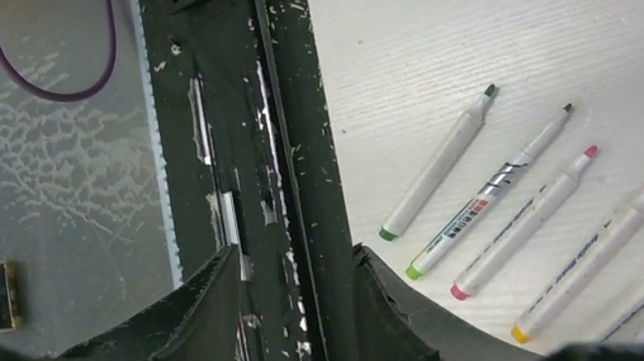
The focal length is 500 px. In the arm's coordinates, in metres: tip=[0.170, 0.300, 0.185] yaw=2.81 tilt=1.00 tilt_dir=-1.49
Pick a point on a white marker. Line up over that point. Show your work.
White marker: at (469, 124)
Going straight down, the gripper lands at: (448, 222)
Gap right in the image ≈ 0.012 m
Gap up in the image ≈ 0.057 m
Image right, in the arm's axes = (cos(yaw), sin(yaw)) = (cos(2.81), sin(2.81)) = (-0.946, 0.326)
Image up, in the arm's axes = (-sin(yaw), cos(yaw)) = (-0.326, -0.946)
Move = gap right · image right + gap up · image up = 0.012 · (-0.946, 0.326) + 0.057 · (-0.326, -0.946) = (-0.030, -0.050) m
Target = tip + move = (0.170, 0.300) + (-0.030, -0.050) = (0.140, 0.250) m
Length of the move = √((-0.030)² + (-0.050)²) = 0.058 m
Already lined up (within 0.02 m)? 0.058 ≥ 0.02, so no
